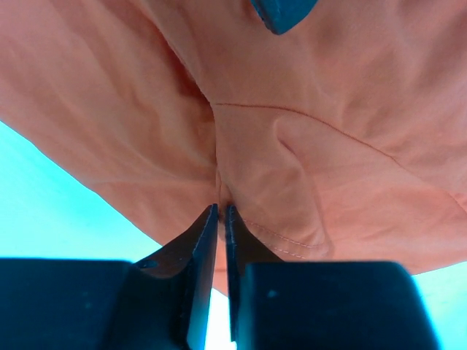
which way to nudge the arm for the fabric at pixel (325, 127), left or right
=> right
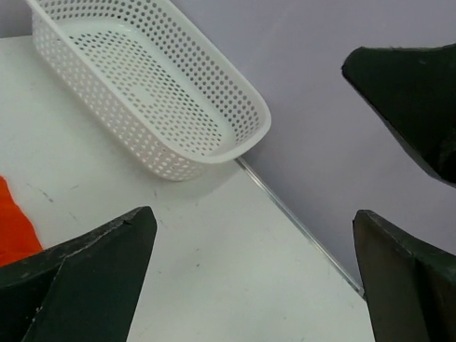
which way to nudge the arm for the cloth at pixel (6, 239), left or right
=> left
